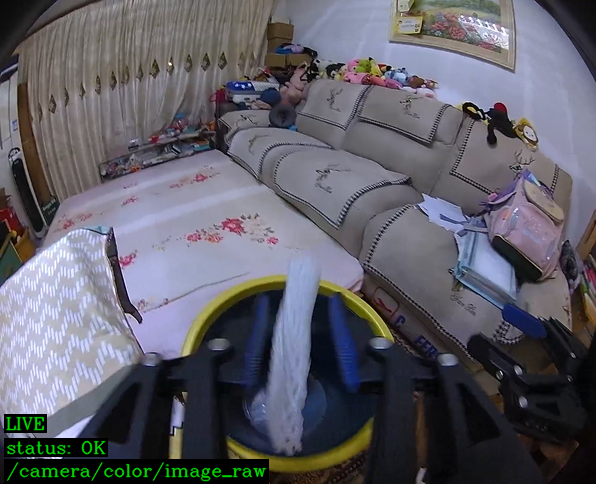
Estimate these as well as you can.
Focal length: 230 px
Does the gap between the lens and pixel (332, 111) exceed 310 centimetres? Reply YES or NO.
NO
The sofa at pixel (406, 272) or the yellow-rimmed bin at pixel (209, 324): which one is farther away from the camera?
the sofa
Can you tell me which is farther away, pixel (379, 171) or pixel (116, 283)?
pixel (379, 171)
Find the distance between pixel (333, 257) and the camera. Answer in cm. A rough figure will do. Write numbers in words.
one hundred centimetres
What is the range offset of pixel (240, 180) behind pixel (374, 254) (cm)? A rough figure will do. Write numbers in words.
seventy-one centimetres
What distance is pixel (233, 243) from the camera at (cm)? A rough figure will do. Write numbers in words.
one hundred four centimetres
